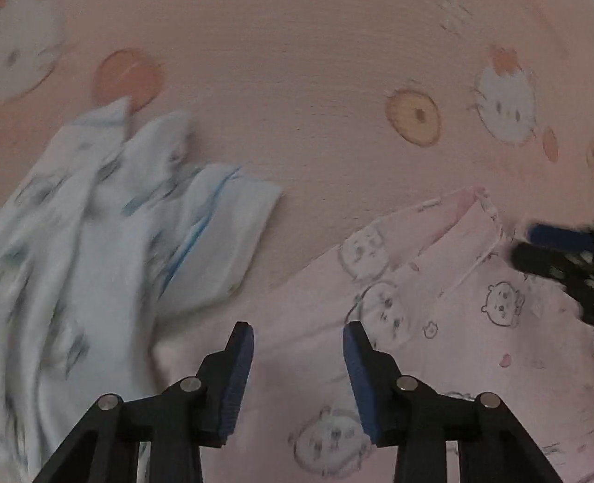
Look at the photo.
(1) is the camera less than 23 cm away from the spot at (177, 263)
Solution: yes
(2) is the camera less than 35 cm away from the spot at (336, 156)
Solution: yes
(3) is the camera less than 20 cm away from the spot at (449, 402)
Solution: yes
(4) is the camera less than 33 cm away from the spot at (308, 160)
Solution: yes
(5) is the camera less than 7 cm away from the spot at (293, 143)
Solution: no
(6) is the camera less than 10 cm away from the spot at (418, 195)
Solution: no
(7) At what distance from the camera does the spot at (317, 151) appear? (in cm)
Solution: about 17.6 cm
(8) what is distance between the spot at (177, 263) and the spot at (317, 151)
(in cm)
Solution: about 10.8 cm
